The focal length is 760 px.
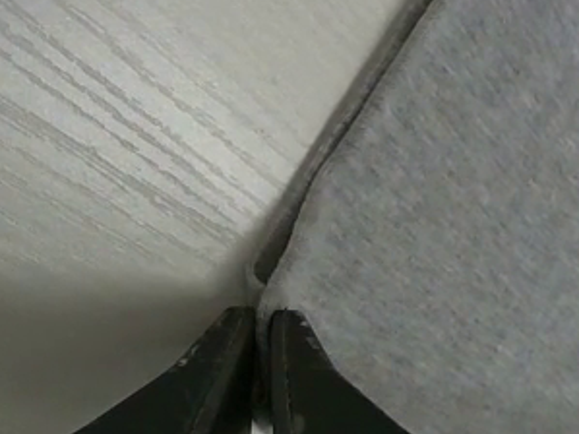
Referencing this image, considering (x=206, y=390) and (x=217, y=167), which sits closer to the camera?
(x=206, y=390)

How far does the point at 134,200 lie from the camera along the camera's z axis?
5.39 inches

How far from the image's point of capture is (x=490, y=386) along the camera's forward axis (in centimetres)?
20.6

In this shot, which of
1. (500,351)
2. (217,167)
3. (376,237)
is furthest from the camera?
(500,351)

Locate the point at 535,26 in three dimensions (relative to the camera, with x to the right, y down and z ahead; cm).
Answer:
(6.2, -4.8, 19.1)

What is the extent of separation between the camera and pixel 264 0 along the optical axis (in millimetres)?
146

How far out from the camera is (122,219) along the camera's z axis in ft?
0.447

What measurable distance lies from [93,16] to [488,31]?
0.319ft

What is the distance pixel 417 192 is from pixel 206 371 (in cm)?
8.5

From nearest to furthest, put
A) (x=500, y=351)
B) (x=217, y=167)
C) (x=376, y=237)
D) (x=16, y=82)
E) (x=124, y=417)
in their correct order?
(x=124, y=417) → (x=16, y=82) → (x=217, y=167) → (x=376, y=237) → (x=500, y=351)

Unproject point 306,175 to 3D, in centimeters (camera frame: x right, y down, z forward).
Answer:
(0.4, -0.9, 15.9)

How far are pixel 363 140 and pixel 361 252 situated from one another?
2.5 centimetres

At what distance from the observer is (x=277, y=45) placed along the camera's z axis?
14.9 centimetres

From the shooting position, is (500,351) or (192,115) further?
(500,351)

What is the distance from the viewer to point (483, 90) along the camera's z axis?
18.4 cm

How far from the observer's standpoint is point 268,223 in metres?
0.155

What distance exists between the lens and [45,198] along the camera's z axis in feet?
0.418

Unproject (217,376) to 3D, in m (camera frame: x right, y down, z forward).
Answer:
(-0.010, 0.023, 0.108)

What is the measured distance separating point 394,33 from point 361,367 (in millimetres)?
76

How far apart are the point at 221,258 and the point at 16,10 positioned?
59 millimetres

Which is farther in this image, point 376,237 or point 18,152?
point 376,237

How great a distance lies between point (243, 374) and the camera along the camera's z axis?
5.23 inches

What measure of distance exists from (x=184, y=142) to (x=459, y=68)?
73 millimetres
